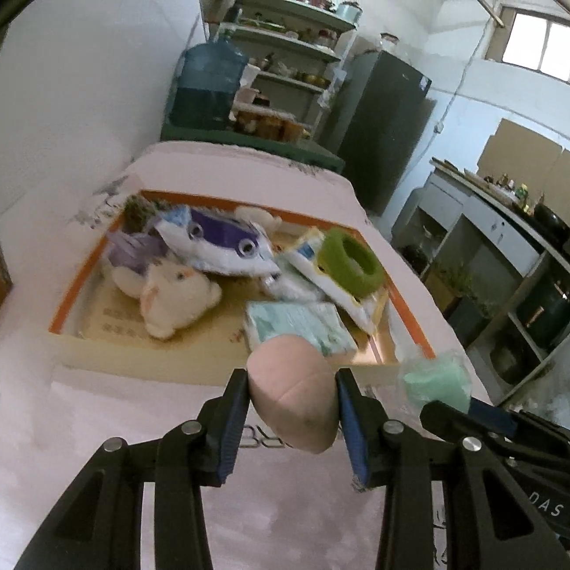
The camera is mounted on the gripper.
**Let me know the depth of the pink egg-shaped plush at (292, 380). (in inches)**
I'd estimate 4.1 in.

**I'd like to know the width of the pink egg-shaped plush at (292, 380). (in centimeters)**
Close to 3.6 cm.

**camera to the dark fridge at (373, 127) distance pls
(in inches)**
It's about 70.1 in away.

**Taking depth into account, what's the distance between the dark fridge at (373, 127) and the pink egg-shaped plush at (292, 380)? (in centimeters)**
The distance is about 233.2 cm.

